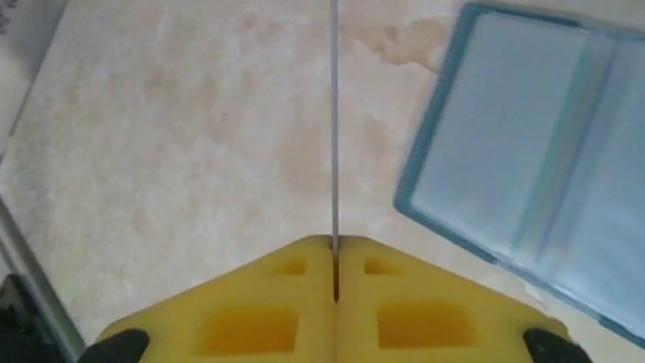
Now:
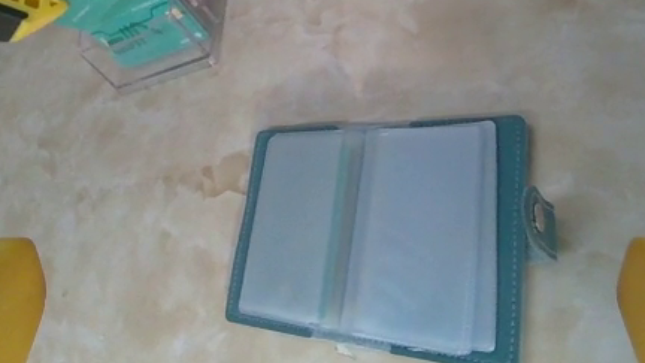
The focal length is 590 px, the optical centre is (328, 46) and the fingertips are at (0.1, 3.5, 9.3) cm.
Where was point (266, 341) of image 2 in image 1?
[436, 246]
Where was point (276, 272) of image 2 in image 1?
[465, 177]
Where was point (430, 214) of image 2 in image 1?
out of view
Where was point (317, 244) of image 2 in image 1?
[524, 164]
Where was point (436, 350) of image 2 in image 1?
out of view
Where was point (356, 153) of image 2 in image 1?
[600, 65]
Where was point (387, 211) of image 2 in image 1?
[634, 154]
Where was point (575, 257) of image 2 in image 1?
out of view
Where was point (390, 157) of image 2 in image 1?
out of view
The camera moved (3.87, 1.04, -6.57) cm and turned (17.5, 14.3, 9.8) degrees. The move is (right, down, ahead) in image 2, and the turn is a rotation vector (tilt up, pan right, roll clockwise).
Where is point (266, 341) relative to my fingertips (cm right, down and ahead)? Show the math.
Match in image 1: (436, 246)
Lens distortion: small
Without the rotation = (436, 246) rotated by (-17.5, -14.3, -9.8) degrees = (346, 457)
Disparity in y = 457 − 341 = 116 px
Pixels from centre = 457 − 46 = 411 px
Depth = (focal length × move down − pixels from centre × move ahead) ÷ disparity = (590 × 1.04 − 411 × (-6.57)) ÷ 116 = (613.6 − (-2700.27)) ÷ 116 = 3313.87 ÷ 116 = 28.6 cm
Right of the camera ≈ -3.0 cm
Down from the camera ≈ 14.5 cm
From the fingertips = (right, down, depth) − fingertips = (-3.0, 14.5, 28.6) − (0.1, 3.5, 9.3) = (-3.1, 11.0, 19.3) cm
Between the fingers? no
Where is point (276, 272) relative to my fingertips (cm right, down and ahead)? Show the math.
Match in image 1: (465, 177)
Lens distortion: small
Without the rotation = (465, 177) rotated by (-17.5, -14.3, -9.8) degrees = (360, 363)
Disparity in y = 363 − 272 = 91 px
Pixels from centre = 363 − 46 = 317 px
Depth = (focal length × move down − pixels from centre × move ahead) ÷ disparity = (590 × 1.04 − 317 × (-6.57)) ÷ 91 = (613.6 − (-2082.69)) ÷ 91 = 2696.29 ÷ 91 = 29.6 cm
Right of the camera = (x − centre x) × depth ÷ focal length = (276 − 328) × 29.6 ÷ 590 = -2.6 cm
Down from the camera = (y − centre y) × depth ÷ focal length = (272 − 46) × 29.6 ÷ 590 = 11.3 cm
From the fingertips = (right, down, depth) − fingertips = (-2.6, 11.3, 29.6) − (0.1, 3.5, 9.3) = (-2.7, 7.8, 20.3) cm
Between the fingers? no
